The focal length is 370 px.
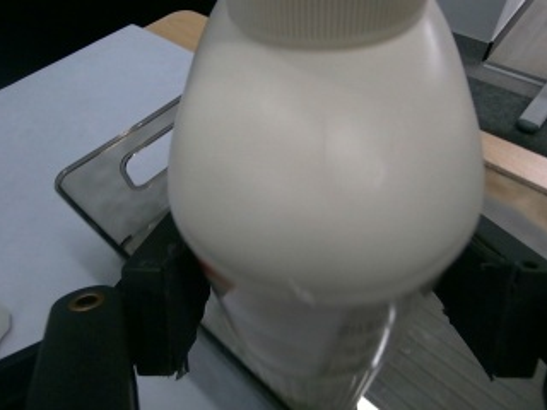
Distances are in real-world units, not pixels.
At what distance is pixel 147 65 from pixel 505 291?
41.2 cm

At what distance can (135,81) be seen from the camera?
387 millimetres

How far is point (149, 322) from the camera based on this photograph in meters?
0.071

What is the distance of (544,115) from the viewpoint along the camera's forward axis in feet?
3.859

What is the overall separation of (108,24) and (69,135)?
0.993m

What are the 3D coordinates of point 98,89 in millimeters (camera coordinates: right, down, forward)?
(-178, -117, 382)

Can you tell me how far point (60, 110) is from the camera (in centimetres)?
36.5

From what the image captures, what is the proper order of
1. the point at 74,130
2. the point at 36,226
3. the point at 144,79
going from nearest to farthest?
the point at 36,226 < the point at 74,130 < the point at 144,79

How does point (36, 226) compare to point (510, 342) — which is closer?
point (510, 342)

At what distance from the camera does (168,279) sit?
72mm

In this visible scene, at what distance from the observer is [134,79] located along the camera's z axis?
389 millimetres

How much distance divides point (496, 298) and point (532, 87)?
5.208 feet

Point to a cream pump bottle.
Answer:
(327, 171)

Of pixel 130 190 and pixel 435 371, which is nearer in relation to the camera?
pixel 435 371

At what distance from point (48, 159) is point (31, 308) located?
0.458ft

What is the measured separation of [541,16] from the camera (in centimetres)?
158.8

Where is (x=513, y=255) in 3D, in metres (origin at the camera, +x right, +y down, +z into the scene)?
(0.048, 0.010, 0.072)

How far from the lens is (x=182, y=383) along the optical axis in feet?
0.672

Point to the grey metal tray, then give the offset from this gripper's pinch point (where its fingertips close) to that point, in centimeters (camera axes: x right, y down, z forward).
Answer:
(99, 181), offset (-11.3, -2.2, 10.6)
